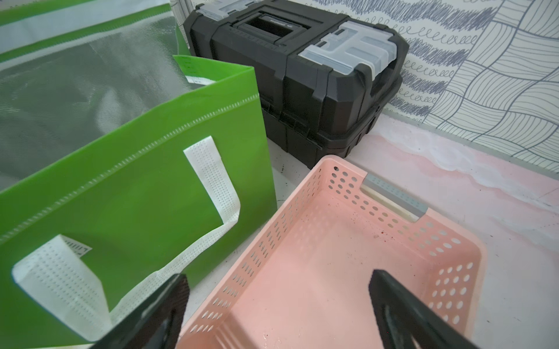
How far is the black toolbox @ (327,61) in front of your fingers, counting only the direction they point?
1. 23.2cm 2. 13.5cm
1
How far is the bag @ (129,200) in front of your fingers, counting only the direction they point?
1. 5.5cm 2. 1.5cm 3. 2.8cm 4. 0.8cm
1
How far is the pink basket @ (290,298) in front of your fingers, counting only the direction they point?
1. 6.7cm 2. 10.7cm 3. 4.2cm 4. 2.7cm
2
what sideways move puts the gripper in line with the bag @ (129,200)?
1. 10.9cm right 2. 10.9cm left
2
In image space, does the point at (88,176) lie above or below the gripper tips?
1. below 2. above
2
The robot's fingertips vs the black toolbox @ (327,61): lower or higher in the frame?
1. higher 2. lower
2
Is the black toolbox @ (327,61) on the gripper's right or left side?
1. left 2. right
2
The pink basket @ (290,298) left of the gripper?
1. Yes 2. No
2
